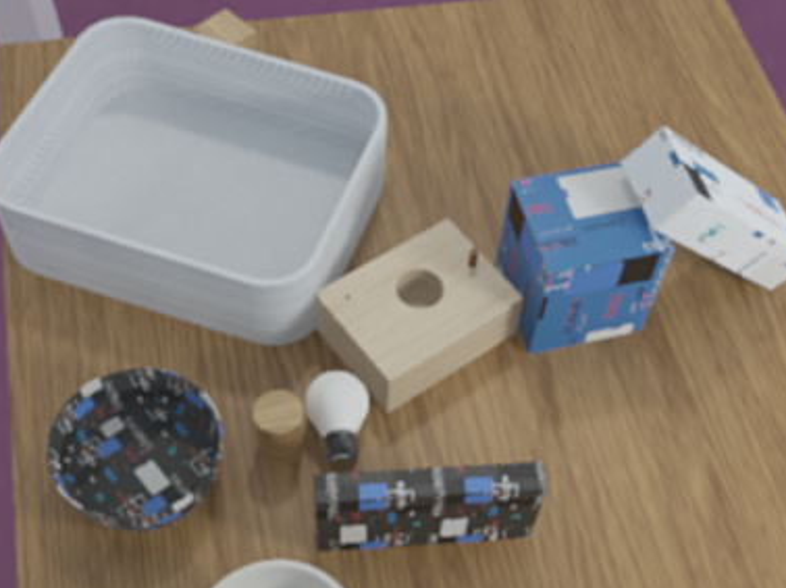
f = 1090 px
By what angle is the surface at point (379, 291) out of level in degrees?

About 0°.

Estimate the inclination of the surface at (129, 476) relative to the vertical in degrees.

About 90°.

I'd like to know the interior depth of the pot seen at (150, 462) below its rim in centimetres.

About 5 centimeters.

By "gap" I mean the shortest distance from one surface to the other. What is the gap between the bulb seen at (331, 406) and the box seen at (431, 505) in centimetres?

About 4 centimeters.

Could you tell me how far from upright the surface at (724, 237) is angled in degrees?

About 0°.

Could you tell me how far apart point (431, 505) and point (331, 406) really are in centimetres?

About 13 centimeters.

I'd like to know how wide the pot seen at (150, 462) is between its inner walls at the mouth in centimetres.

About 13 centimeters.

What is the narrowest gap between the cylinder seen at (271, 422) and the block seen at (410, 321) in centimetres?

About 7 centimeters.

